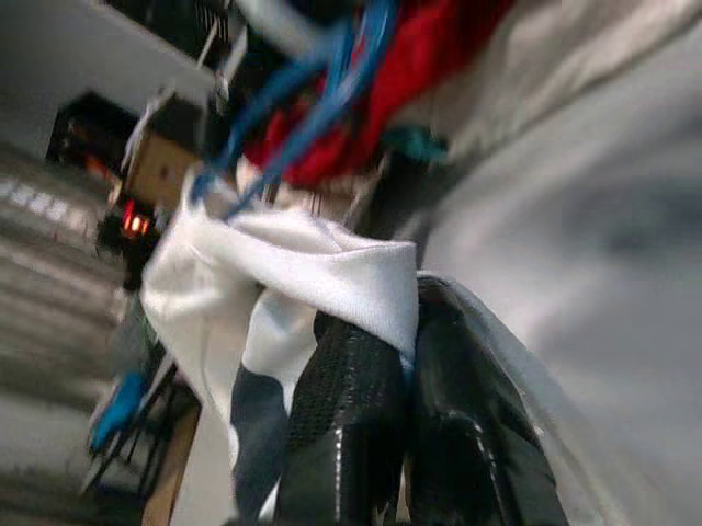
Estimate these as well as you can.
distance from camera to the spot at <468, 80>	28.5 cm
true distance the spot at <472, 99> to the spot at <404, 96>	5.0 cm
farther target (the spot at <404, 96>, the spot at <498, 99>)	the spot at <404, 96>
